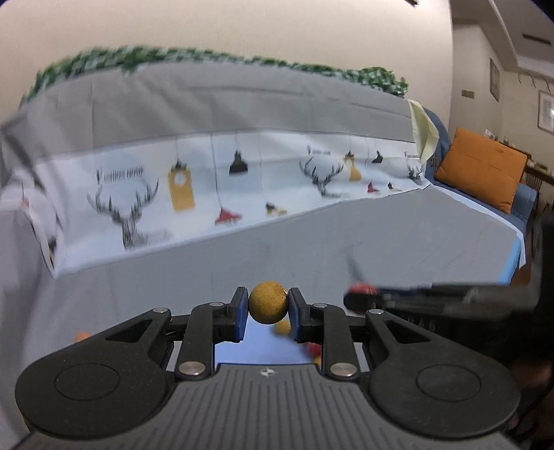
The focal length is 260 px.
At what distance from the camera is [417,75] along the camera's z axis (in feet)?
3.90

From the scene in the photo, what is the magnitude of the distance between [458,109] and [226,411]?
11.574ft

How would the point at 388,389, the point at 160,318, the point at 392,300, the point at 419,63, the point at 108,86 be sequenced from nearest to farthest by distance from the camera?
the point at 388,389, the point at 160,318, the point at 392,300, the point at 108,86, the point at 419,63

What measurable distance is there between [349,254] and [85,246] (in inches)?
23.94

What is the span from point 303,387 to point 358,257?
1.712 feet

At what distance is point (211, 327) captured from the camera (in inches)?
3.34

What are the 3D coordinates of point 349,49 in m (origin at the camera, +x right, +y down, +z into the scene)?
(0.361, -0.836, 0.926)

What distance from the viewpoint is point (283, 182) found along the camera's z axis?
2.590 ft

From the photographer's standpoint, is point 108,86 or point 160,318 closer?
point 160,318

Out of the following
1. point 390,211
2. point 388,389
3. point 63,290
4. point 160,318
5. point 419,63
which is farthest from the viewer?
point 419,63

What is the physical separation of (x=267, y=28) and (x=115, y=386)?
1.06 metres

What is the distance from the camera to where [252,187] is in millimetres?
742

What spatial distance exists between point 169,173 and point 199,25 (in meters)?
0.54

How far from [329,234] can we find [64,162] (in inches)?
26.70

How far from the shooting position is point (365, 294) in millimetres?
201

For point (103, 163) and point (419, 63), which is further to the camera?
point (419, 63)

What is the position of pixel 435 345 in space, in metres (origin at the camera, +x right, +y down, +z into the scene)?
(0.051, 0.035, 0.063)

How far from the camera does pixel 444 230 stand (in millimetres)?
692

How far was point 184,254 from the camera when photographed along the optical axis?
1.700 feet

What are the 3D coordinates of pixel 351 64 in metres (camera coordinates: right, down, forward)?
(0.366, -0.765, 0.955)

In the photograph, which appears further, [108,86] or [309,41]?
[309,41]

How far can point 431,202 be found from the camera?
0.92m

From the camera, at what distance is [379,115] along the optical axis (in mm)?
970
